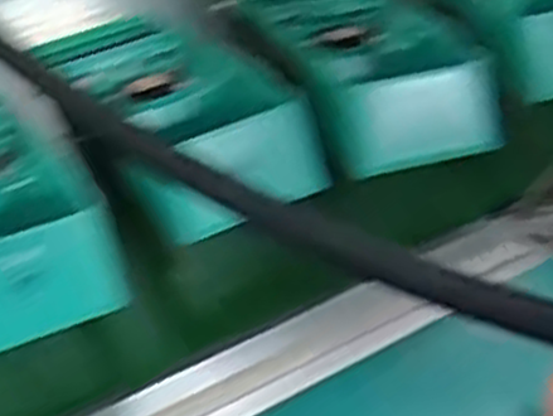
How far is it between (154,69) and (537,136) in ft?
0.704

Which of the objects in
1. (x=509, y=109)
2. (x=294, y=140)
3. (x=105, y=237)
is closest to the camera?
(x=105, y=237)

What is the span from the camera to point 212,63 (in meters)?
0.532

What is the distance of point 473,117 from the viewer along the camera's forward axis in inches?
20.25

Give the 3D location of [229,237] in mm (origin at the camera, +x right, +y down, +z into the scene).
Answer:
(-23, 15, 484)

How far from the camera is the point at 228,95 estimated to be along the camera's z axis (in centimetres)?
50.5

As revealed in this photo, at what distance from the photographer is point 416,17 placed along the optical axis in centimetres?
57.5

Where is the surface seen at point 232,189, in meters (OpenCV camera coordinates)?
(-0.022, -0.009, 0.487)

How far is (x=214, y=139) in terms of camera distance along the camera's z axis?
489mm

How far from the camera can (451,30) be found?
0.531 m

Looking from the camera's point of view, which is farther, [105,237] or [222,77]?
[222,77]

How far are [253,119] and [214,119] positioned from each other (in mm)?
21

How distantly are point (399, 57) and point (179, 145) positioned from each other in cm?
13.8

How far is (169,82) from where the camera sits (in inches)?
20.79

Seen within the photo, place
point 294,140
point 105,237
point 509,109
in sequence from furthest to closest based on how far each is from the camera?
point 509,109 > point 294,140 > point 105,237

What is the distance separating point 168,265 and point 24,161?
0.283 feet

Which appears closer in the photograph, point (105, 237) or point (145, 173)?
point (105, 237)

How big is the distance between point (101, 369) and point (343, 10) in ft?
0.902

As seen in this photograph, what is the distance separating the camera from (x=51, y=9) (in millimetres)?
788

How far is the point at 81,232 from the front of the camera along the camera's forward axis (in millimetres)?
417

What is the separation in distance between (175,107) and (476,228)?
0.552ft

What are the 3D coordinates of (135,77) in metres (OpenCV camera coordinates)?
(-0.078, -0.072, 0.540)

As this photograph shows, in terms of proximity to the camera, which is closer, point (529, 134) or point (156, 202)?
point (156, 202)
